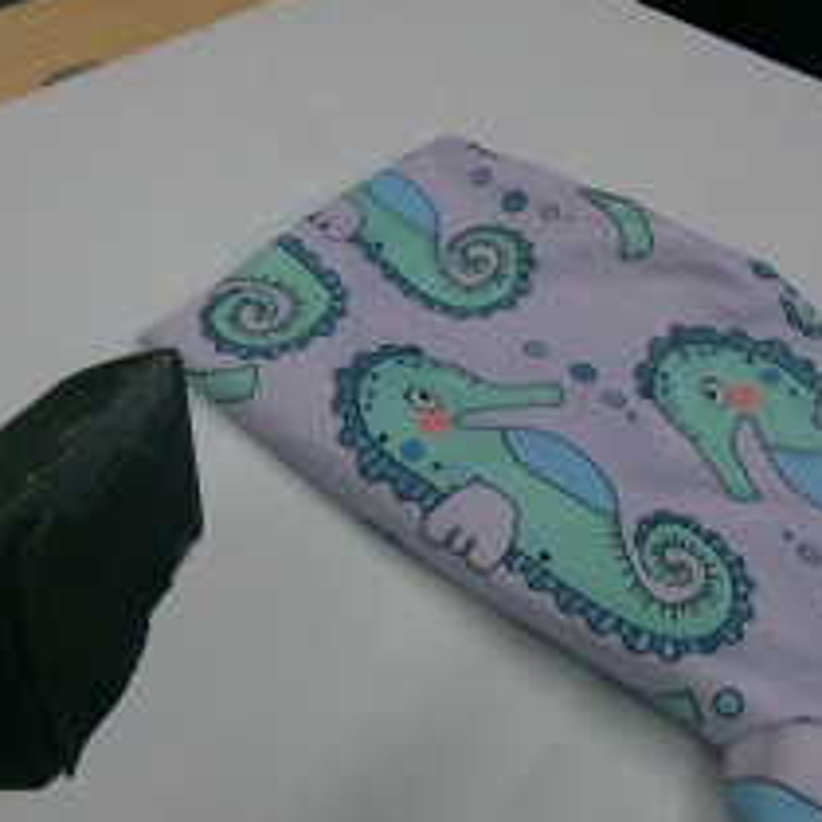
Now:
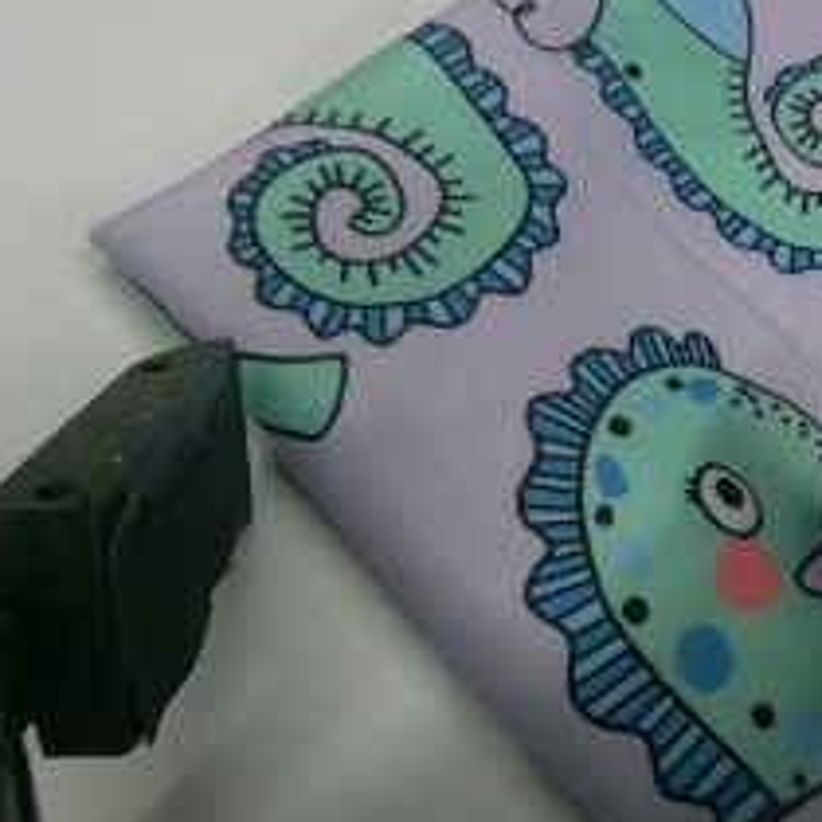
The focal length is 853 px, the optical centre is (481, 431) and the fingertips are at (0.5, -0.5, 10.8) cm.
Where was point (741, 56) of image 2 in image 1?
[434, 233]
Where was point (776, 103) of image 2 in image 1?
[451, 251]
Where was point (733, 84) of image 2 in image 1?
[431, 245]
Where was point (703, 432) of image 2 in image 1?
[413, 377]
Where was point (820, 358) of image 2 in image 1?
[473, 350]
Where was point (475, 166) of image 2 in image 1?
[307, 290]
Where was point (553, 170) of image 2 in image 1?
[342, 288]
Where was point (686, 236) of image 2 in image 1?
[408, 309]
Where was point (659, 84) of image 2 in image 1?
[393, 248]
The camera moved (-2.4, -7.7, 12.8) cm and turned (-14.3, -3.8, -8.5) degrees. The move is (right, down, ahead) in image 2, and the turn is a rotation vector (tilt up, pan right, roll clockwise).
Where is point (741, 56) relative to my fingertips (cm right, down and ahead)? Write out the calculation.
Match in image 1: (434, 233)
Lens distortion: small
Corrected for the turn = (434, 233) rotated by (14.3, 3.8, 8.5) degrees = (538, -11)
Shift in x = 538 - 741 = -203 px
Pixels from centre = 538 - 481 = 57 px
Depth = (focal length * move right - pixels from centre * move ahead) / shift = (853 * (-2.4) - 57 * 12.8) / (-203) = (-2047.2 - 729.6) / (-203) = -2776.8 / (-203) = 13.7 cm
Right of the camera = (x - centre x) * depth / focal length = (741 - 481) * 13.7 / 853 = 4.2 cm
Down from the camera = (y - centre y) * depth / focal length = (56 - 431) * 13.7 / 853 = -6.0 cm
Offset = (right, down, depth) - fingertips = (4.2, -6.0, 13.7) - (0.5, -0.5, 10.8) = (3.7, -5.5, 2.9) cm
Between the fingers? no
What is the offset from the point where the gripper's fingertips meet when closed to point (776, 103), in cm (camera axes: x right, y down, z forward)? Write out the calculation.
Match in image 1: (451, 251)
Lens distortion: small
Corrected for the turn = (451, 251) rotated by (14.3, 3.8, 8.5) degrees = (554, 13)
Shift in x = 554 - 776 = -222 px
Pixels from centre = 554 - 481 = 73 px
Depth = (focal length * move right - pixels from centre * move ahead) / shift = (853 * (-2.4) - 73 * 12.8) / (-222) = (-2047.2 - 934.4) / (-222) = -2981.6 / (-222) = 13.4 cm
Right of the camera = (x - centre x) * depth / focal length = (776 - 481) * 13.4 / 853 = 4.6 cm
Down from the camera = (y - centre y) * depth / focal length = (103 - 431) * 13.4 / 853 = -5.2 cm
Offset = (right, down, depth) - fingertips = (4.6, -5.2, 13.4) - (0.5, -0.5, 10.8) = (4.1, -4.7, 2.6) cm
Between the fingers? no
